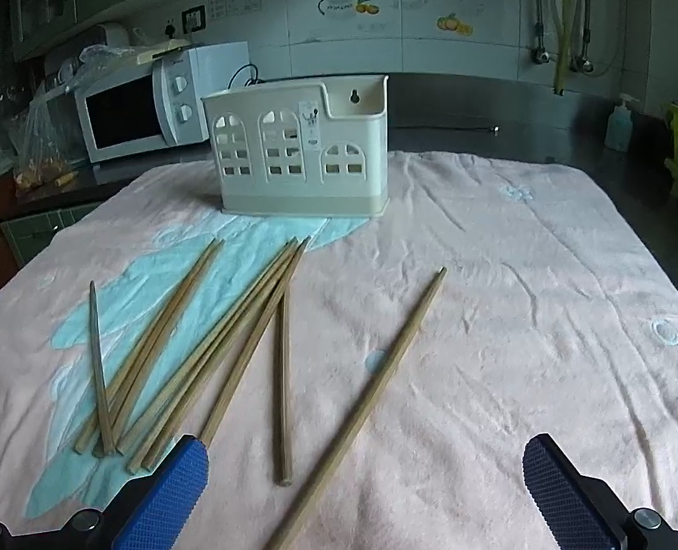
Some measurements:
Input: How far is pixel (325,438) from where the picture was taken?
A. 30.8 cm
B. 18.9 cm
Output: B.
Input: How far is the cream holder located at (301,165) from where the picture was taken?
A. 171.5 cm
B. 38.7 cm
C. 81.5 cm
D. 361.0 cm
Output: B.
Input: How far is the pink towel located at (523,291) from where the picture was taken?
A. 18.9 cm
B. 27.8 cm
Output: B.
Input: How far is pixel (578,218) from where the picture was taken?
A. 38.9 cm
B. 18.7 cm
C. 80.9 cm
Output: A.
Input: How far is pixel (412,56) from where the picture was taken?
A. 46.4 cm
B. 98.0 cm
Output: B.
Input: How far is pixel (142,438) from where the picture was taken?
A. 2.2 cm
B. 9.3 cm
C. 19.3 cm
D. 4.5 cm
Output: C.
